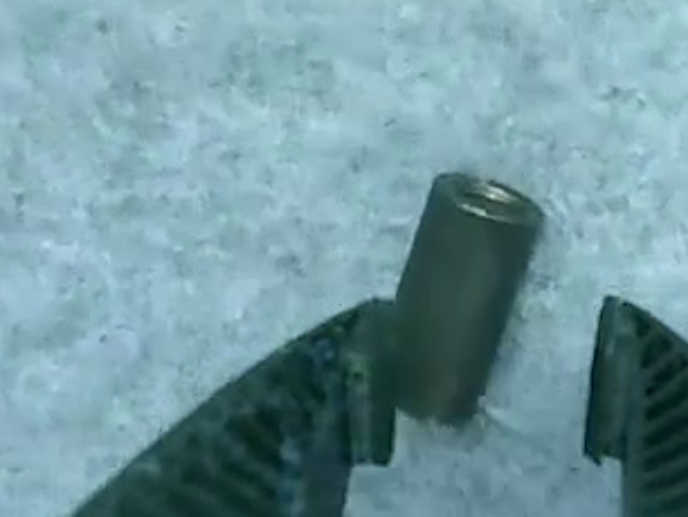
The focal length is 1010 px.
Is the breadth of the dark cylindrical metal sleeve smaller than 4.1 cm? True or false?
true
Report the longest visible dimension of the dark cylindrical metal sleeve. Round it.
4 cm
How much distance separates the camera from the dark cylindrical metal sleeve? Round it.
15 cm
